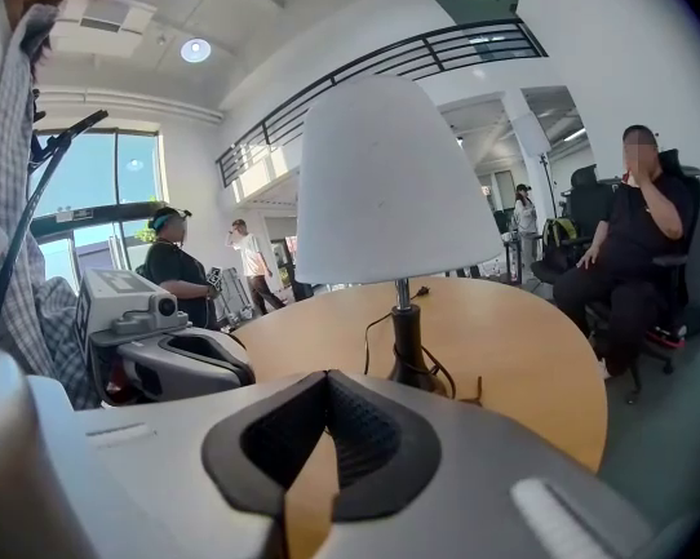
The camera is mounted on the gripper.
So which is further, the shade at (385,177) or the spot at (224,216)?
the spot at (224,216)

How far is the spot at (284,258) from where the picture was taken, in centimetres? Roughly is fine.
approximately 507 cm

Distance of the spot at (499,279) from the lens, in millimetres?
approximately 2275 mm

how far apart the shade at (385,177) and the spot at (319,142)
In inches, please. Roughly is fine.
approximately 3 in

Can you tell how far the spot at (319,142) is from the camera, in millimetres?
approximately 142 mm

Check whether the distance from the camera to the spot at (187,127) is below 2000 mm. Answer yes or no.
no

